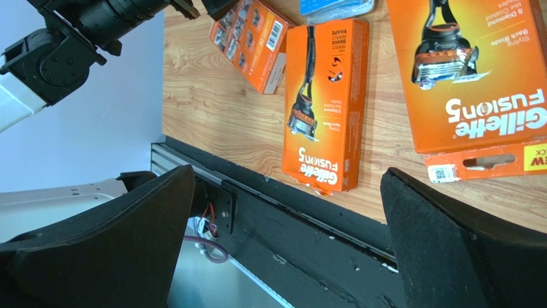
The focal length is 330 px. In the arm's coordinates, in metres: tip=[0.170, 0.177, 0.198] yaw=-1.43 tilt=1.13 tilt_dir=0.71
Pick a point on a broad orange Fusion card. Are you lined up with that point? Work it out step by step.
Broad orange Fusion card: pixel (472, 57)
Spot straight below the gripper: (450, 151)
Offset right in the picture ≈ 0.017 m
Offset up in the picture ≈ 0.070 m
Picture right, in the arm's axes = (cos(yaw), sin(yaw)) = (cos(-1.43), sin(-1.43)) = (0.140, -0.990)
Picture up, in the arm's axes = (-sin(yaw), cos(yaw)) = (0.990, 0.140)
Move = offset right × picture right + offset up × picture up = 0.017 × (0.140, -0.990) + 0.070 × (0.990, 0.140) = (0.072, -0.007) m
New position = tip + move = (0.170, 0.177) + (0.072, -0.007) = (0.242, 0.170) m
Distance to move = √(0.072² + (-0.007)²) = 0.072 m
Lined up (within 0.02 m)? 0.072 ≥ 0.02, so no
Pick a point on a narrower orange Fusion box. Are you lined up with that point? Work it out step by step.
Narrower orange Fusion box: pixel (324, 103)
Spot straight below the gripper: (450, 151)
Offset right in the picture ≈ -0.128 m
Offset up in the picture ≈ 0.044 m
Picture right, in the arm's axes = (cos(yaw), sin(yaw)) = (cos(-1.43), sin(-1.43)) = (0.140, -0.990)
Picture up, in the arm's axes = (-sin(yaw), cos(yaw)) = (0.990, 0.140)
Move = offset right × picture right + offset up × picture up = -0.128 × (0.140, -0.990) + 0.044 × (0.990, 0.140) = (0.026, 0.133) m
New position = tip + move = (0.170, 0.177) + (0.026, 0.133) = (0.196, 0.310) m
Distance to move = √(0.026² + 0.133²) = 0.136 m
Lined up (within 0.02 m)? 0.136 ≥ 0.02, so no
